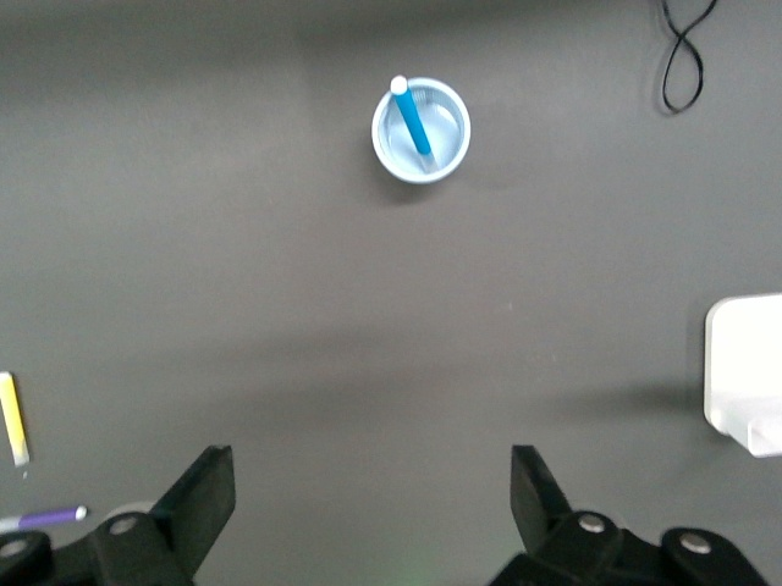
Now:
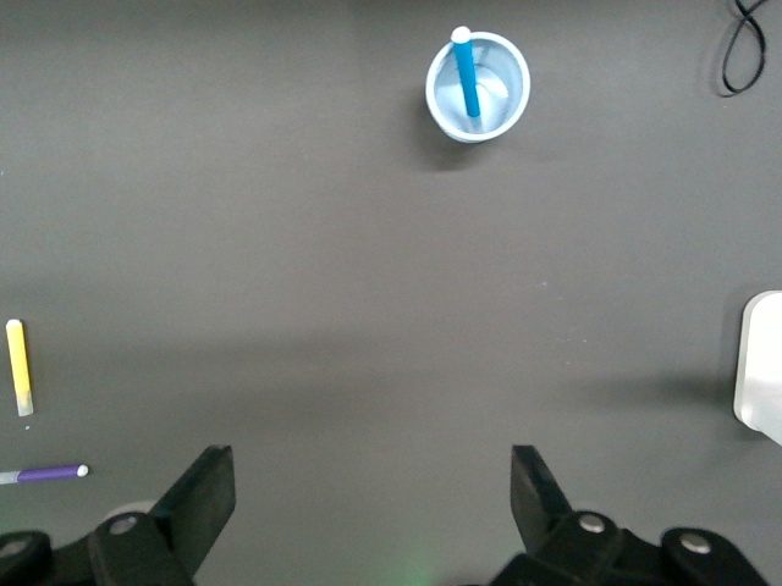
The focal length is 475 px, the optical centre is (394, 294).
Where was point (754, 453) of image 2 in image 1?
[725, 456]
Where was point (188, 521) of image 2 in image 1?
on the gripper
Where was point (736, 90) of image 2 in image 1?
[678, 110]
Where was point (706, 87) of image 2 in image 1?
[650, 108]
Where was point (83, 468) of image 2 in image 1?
[81, 509]
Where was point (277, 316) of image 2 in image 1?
[255, 353]
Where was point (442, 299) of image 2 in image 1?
[412, 327]
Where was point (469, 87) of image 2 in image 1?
[416, 129]
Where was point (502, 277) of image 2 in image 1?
[468, 302]
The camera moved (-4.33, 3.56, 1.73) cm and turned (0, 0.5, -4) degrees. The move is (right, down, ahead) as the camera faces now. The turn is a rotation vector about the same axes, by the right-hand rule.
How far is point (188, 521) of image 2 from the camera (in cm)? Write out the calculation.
Same point in image 1: it moves with the camera, so can't triangulate
Estimated depth ≈ 11.9 cm
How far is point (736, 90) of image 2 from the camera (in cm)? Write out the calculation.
Same point in image 1: (678, 110)
Lens distortion: small
Corrected for the turn = (678, 110) rotated by (0, -0.5, 4) degrees = (684, 131)
Disparity in x = 684 - 736 = -52 px
Pixels from centre = 684 - 394 = 290 px
Depth = (focal length · move right - pixels from centre · move ahead) / disparity = (475 · (-4.33) - 290 · 1.73) / (-52) = (-2056.75 - 501.7) / (-52) = -2558.45 / (-52) = 49.2 cm
